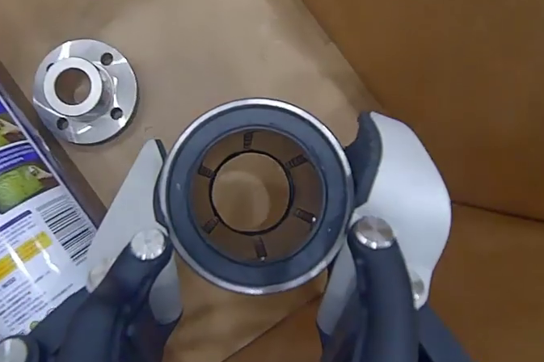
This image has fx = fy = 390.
Q: Which way, rightward or leftward in the camera's view, must the shiny flange be slid to knock into the ringed metal bearing?
A: Rightward.
Q: If arms enter from the left and right edges of the photo and the nearer arm always does the grasp, should the right arm take the ringed metal bearing?
A: No.
Q: Ranking the objects by how close they appear to the image's bottom edge, closest first, does the shiny flange rank above the ringed metal bearing?
A: No.
